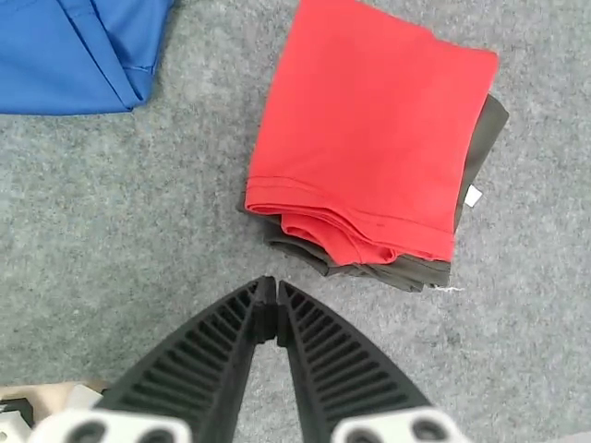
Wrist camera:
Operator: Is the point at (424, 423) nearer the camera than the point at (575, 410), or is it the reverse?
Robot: point at (424, 423)
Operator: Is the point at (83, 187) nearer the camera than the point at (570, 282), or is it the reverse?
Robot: point at (83, 187)
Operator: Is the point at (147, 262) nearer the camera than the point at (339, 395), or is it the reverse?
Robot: point at (339, 395)
